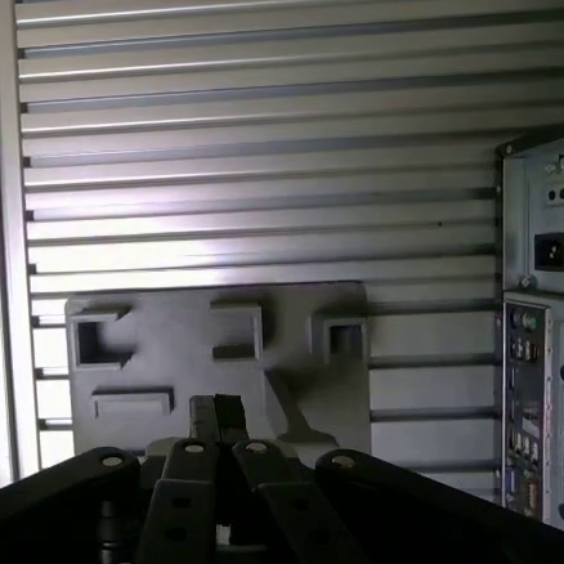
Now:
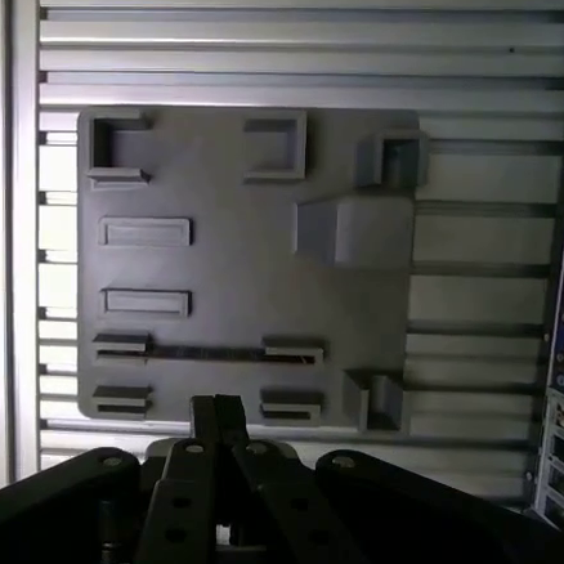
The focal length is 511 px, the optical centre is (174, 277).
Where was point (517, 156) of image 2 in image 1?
[454, 313]
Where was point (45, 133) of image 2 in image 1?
[37, 317]
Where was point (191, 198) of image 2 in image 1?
[168, 370]
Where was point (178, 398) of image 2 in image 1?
hidden
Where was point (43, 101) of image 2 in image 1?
[33, 290]
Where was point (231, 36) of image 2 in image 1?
[193, 227]
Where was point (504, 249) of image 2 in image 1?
[452, 394]
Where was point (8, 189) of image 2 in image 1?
[8, 368]
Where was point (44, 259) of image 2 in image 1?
[44, 427]
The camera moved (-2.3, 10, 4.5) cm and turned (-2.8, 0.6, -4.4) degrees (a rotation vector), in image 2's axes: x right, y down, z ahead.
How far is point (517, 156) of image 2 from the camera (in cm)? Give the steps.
Same point in image 1: (454, 313)
Lens distortion: small
With the camera's turn undone = (454, 313) rotated by (2.8, -0.6, 4.4) degrees = (444, 309)
Disparity in y = 309 − 156 = 153 px
Pixels from centre = 309 − 277 = 32 px
Depth = (focal length × move down − pixels from centre × move ahead) / disparity = (511 × 10 − 32 × 4.5) / 153 = (5110 − 144) / 153 = 4966 / 153 = 32.5 cm
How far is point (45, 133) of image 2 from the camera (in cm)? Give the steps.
Same point in image 1: (37, 317)
Lens distortion: small
With the camera's turn undone = (37, 317) rotated by (2.8, -0.6, 4.4) degrees = (30, 281)
Disparity in y = 281 − 133 = 148 px
Pixels from centre = 281 − 277 = 4 px
Depth = (focal length × move down − pixels from centre × move ahead) / disparity = (511 × 10 − 4 × 4.5) / 148 = (5110 − 18) / 148 = 5092 / 148 = 34.4 cm
